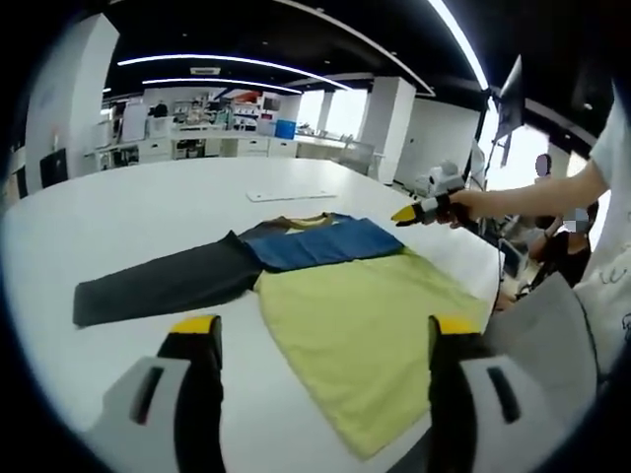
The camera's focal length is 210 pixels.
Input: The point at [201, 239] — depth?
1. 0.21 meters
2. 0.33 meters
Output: 2.
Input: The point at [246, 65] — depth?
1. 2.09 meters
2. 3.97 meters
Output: 2.
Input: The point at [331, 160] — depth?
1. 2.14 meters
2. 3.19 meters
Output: 2.
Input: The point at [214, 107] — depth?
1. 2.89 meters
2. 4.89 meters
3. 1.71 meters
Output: 2.
